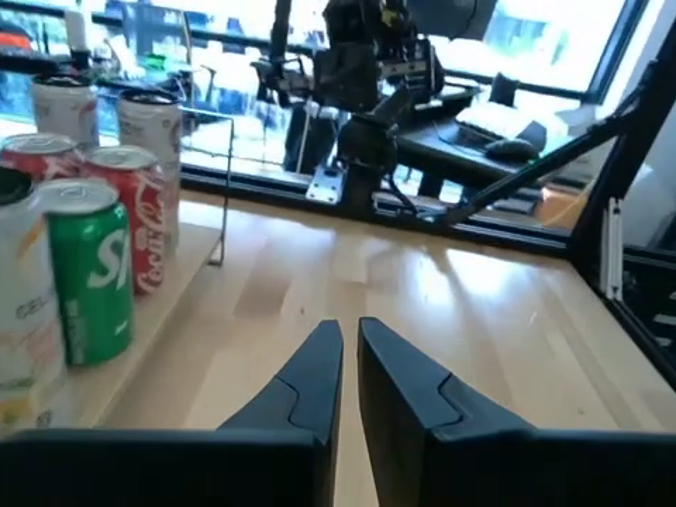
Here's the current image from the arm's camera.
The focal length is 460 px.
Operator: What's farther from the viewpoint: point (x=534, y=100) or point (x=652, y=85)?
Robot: point (x=534, y=100)
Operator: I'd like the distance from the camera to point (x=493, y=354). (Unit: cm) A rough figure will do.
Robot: roughly 50 centimetres
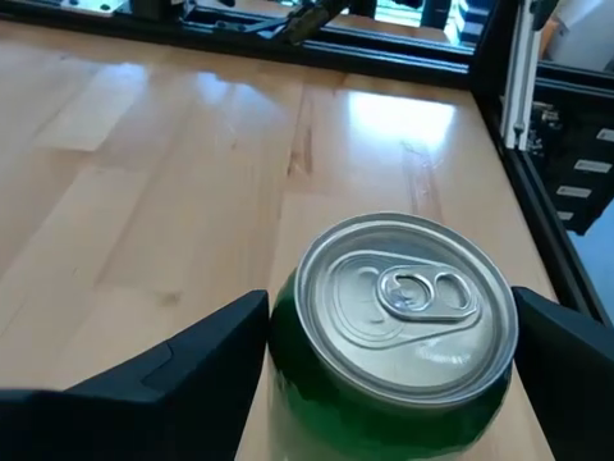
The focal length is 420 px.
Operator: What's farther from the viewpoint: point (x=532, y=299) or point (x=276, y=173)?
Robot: point (x=276, y=173)
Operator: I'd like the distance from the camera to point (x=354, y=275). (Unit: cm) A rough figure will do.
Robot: roughly 10 centimetres
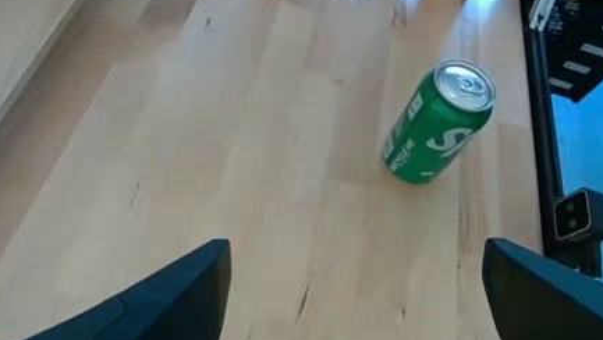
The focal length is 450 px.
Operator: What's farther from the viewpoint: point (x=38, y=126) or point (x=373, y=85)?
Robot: point (x=373, y=85)
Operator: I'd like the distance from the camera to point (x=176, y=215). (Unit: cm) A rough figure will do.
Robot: roughly 39 centimetres
